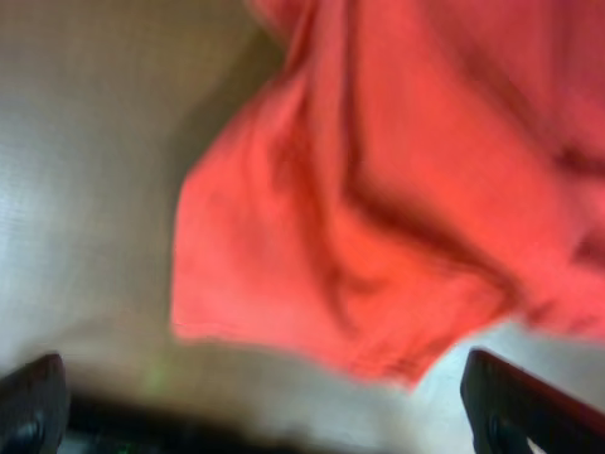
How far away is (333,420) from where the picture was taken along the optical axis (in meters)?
0.302

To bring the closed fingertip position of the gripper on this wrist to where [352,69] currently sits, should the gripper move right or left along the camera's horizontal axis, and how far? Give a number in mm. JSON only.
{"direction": "right", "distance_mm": 33}

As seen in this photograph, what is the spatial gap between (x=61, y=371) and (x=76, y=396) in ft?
0.815

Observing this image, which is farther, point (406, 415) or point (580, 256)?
point (406, 415)

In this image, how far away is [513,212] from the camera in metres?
0.236

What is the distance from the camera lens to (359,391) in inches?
11.45

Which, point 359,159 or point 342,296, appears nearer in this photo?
point 359,159

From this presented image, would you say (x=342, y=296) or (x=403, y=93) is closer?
(x=403, y=93)

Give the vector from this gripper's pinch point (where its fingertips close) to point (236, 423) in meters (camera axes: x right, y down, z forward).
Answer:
(-0.041, 0.113, 0.207)

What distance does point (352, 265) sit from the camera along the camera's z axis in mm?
246

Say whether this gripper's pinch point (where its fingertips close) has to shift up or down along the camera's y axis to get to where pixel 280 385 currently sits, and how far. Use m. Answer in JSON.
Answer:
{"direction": "down", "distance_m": 0.077}

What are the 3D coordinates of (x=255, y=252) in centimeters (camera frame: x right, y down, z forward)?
(-2.8, 1.5, 24.0)

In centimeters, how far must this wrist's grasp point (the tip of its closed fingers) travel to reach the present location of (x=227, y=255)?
15.1

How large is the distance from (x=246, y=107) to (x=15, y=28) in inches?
4.70

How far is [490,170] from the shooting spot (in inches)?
8.86

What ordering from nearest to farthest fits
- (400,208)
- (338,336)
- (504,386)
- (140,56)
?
(504,386)
(140,56)
(400,208)
(338,336)

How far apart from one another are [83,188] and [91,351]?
12.0cm

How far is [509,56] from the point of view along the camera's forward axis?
0.204 m

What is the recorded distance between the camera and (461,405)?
0.298 meters

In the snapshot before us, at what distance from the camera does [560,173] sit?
0.746ft

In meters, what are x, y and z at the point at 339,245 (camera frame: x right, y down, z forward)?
(0.021, 0.011, 0.240)

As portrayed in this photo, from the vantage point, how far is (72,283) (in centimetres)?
24.8

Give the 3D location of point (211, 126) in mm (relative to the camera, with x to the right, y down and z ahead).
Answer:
(-48, -53, 212)

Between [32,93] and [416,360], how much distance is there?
279mm

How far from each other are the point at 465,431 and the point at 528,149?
0.210 metres

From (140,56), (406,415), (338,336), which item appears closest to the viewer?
(140,56)

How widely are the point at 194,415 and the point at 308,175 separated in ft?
0.661
